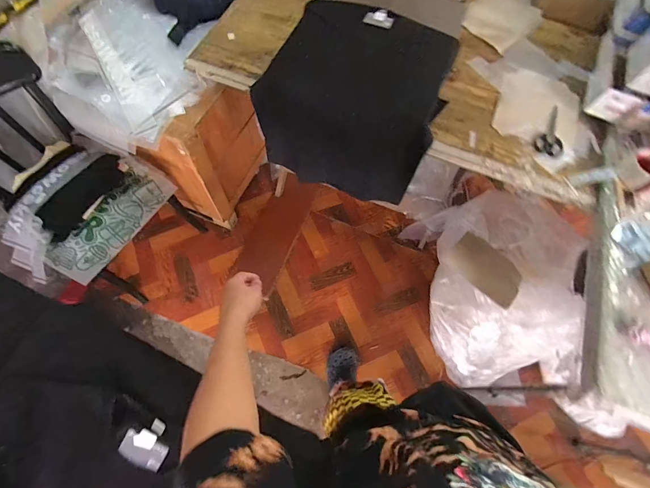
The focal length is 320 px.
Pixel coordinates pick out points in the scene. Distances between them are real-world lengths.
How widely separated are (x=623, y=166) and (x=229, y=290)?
3.082 feet

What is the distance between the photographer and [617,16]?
0.881 metres

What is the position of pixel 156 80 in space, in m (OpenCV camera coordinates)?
(-0.511, -0.493, 0.958)

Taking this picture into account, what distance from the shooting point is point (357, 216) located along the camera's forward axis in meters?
1.538

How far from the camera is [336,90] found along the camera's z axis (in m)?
0.897

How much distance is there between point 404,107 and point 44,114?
1.106 m

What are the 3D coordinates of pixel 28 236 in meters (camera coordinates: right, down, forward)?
(-0.870, -0.021, 0.925)

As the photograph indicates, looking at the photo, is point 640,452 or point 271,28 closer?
point 271,28

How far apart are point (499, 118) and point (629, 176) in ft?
1.172

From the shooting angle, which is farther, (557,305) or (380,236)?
(380,236)

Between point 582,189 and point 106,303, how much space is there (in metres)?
1.547

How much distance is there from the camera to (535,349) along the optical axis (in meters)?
1.060

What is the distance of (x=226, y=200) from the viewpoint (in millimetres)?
1312

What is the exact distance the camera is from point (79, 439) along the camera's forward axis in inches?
18.43

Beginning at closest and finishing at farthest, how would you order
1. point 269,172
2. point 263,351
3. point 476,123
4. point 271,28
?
point 476,123, point 271,28, point 263,351, point 269,172

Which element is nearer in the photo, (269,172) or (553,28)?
(553,28)

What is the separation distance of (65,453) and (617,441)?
165.2 cm

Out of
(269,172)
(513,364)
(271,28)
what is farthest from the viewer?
(269,172)

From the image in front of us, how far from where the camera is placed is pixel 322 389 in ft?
4.102

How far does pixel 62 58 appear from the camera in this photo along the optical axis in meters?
0.996

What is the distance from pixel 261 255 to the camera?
155.8 centimetres

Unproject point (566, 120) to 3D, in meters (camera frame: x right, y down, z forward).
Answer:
(0.647, -0.330, 0.876)

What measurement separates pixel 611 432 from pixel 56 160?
2152 millimetres
